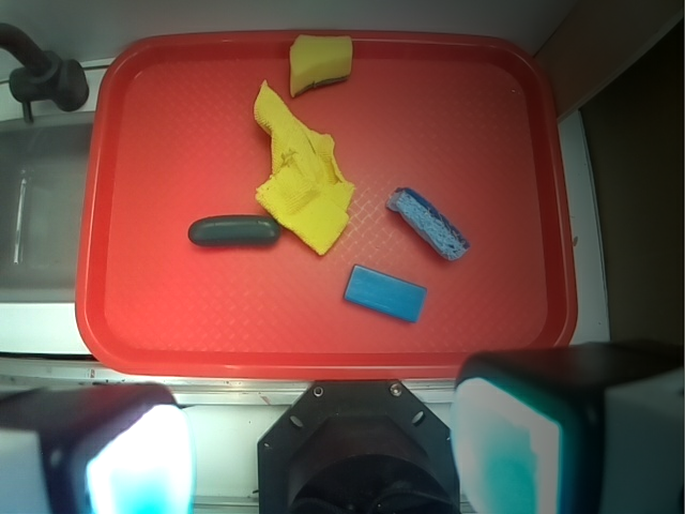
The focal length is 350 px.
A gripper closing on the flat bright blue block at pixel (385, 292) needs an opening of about 3.0 centimeters.
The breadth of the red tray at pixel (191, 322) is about 40.5 centimeters.
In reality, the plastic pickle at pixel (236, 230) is 2.5 centimeters wide.
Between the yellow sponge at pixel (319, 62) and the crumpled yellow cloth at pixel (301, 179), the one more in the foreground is the crumpled yellow cloth.
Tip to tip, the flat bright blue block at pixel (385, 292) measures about 6.3 centimeters.
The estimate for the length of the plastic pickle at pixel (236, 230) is 7.3 centimeters.
